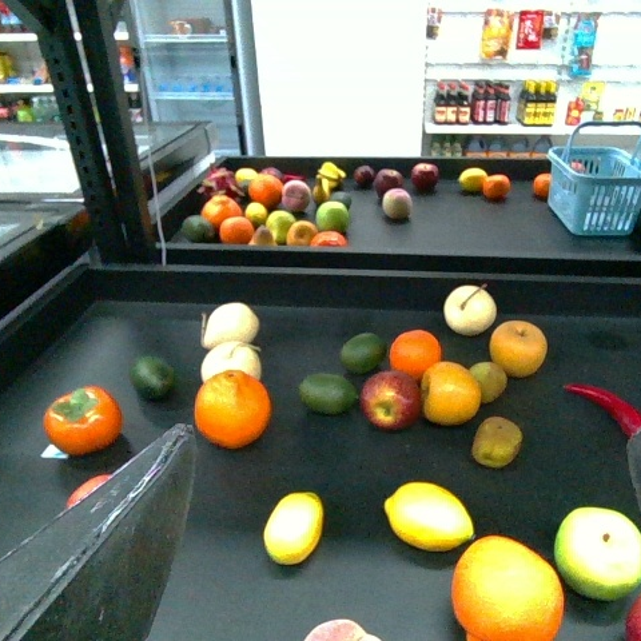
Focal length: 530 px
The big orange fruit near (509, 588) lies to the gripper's right.
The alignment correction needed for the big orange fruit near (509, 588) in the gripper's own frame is 0.114 metres right and 0.345 metres down.
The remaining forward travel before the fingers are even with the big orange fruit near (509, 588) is 0.200 metres.
